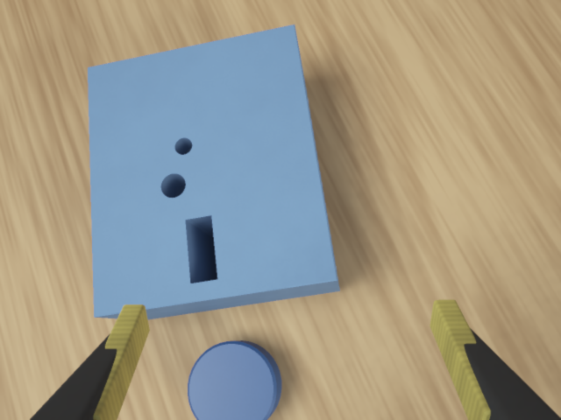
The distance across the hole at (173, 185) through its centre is 1.2 centimeters.
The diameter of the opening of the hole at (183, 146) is 0.9 centimeters.
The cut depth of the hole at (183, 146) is 1.3 centimeters.
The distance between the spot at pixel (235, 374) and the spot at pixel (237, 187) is 9.2 centimeters.
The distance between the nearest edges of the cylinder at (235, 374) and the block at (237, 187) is 1.8 centimeters.
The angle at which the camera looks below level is 73 degrees.
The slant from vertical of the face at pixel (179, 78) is 90 degrees.
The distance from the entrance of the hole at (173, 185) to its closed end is 2.0 centimeters.
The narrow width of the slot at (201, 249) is 1.3 centimeters.
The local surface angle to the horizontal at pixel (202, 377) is 0 degrees.
